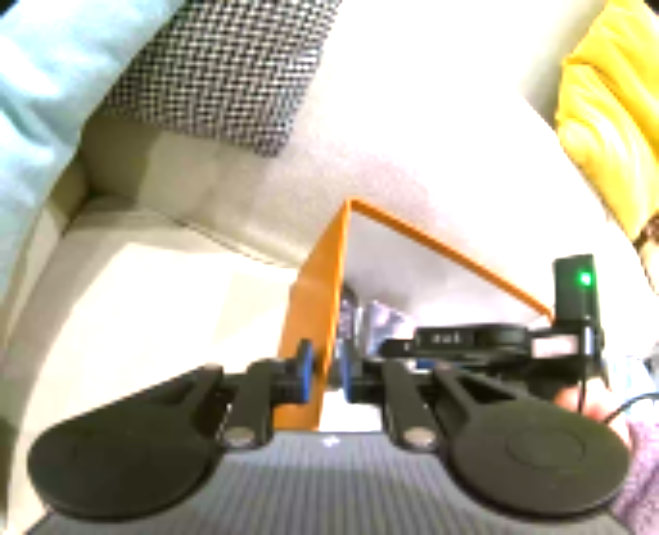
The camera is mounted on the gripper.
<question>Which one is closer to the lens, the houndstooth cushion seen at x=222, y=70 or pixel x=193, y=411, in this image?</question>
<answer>pixel x=193, y=411</answer>
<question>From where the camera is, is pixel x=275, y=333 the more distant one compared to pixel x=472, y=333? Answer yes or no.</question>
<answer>yes</answer>
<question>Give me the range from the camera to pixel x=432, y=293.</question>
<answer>291 millimeters</answer>
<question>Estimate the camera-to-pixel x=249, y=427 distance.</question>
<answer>64 millimeters</answer>
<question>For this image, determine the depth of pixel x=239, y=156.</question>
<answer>260 millimeters</answer>
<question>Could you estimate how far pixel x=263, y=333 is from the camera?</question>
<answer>265 millimeters</answer>
